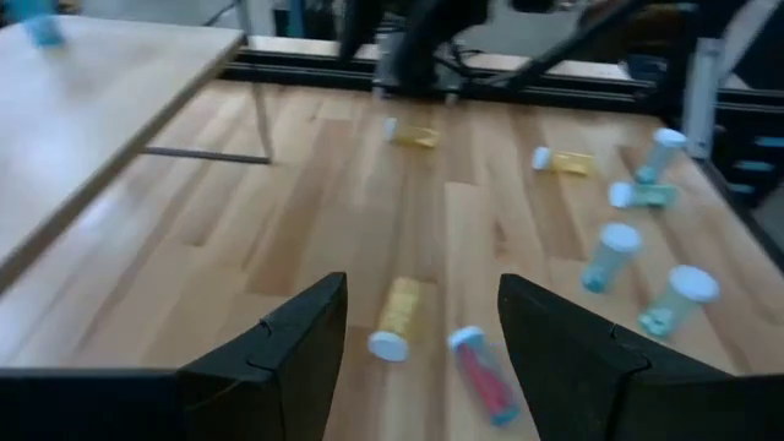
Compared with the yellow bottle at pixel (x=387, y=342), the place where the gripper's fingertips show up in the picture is higher.
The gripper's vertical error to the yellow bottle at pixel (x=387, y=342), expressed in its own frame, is 12cm down.
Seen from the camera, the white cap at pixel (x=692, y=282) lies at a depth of 28cm.
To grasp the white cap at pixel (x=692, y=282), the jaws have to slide right.
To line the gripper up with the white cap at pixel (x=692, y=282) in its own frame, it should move 20cm right and 8cm down.
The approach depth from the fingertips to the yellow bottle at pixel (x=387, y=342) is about 14cm.
